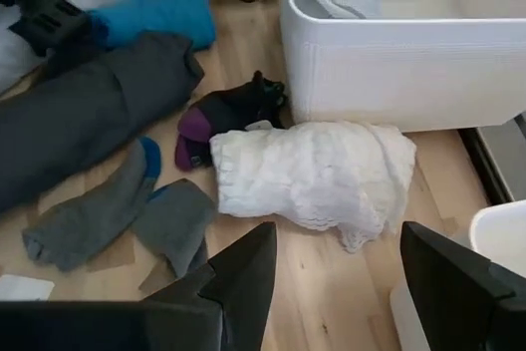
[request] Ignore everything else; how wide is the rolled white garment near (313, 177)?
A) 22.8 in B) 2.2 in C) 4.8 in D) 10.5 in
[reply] C
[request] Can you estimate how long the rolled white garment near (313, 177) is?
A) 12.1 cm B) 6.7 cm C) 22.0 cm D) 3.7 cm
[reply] C
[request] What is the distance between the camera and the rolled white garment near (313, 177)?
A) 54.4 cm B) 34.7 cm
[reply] B
